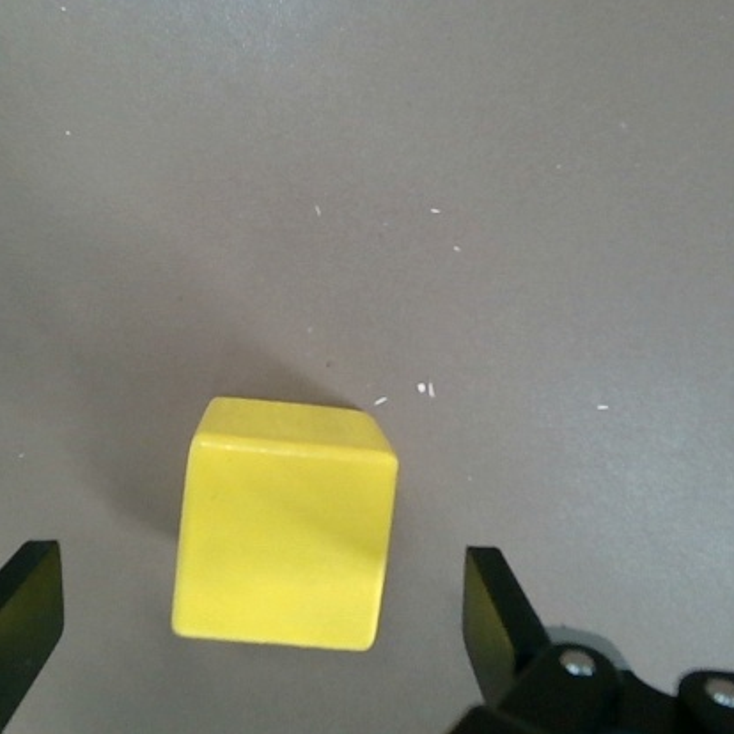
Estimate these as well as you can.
How far is the yellow block at [293, 483] from where the fingertips are? I need it in mm. Number only. 22
